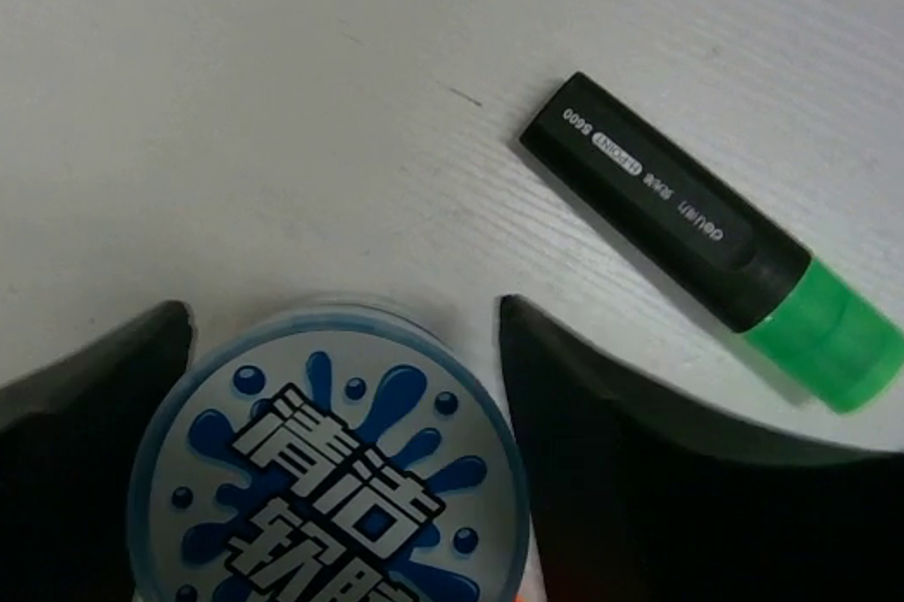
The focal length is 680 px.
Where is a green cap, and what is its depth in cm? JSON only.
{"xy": [825, 337], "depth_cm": 16.2}
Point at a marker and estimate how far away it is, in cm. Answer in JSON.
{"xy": [730, 256], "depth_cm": 16.4}
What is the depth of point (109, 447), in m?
0.103
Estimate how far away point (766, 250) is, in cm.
16.3
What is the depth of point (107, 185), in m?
0.180
